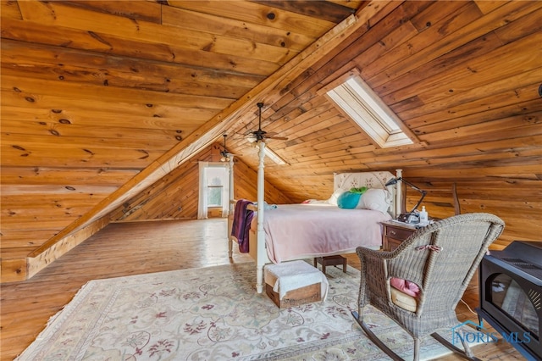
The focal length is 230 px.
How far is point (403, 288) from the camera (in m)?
1.57
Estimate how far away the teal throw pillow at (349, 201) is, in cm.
373.6
